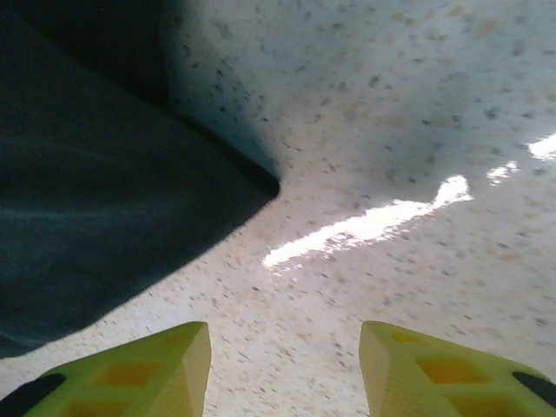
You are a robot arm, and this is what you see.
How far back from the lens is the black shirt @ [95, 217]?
5.5 inches
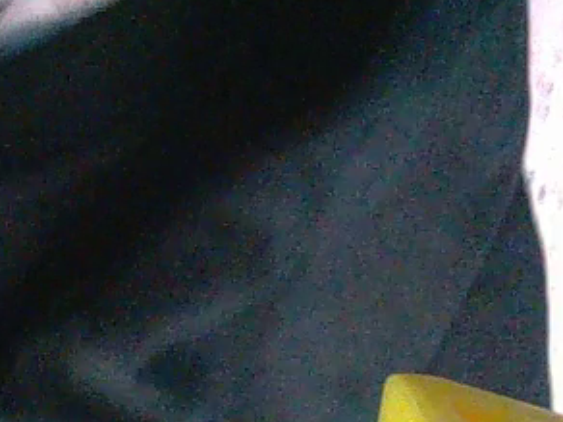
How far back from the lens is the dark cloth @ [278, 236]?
6.2 inches
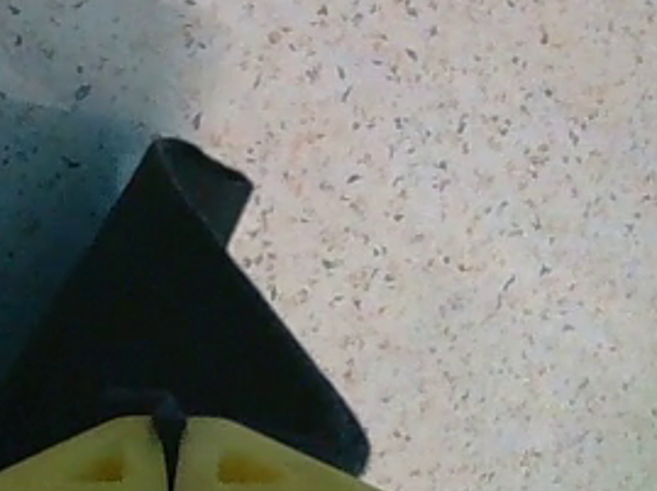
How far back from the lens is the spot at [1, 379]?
8.4 inches
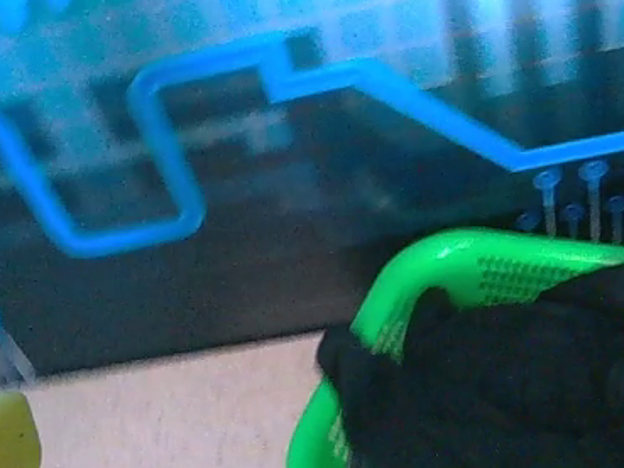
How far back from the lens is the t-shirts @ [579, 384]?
17.1 inches
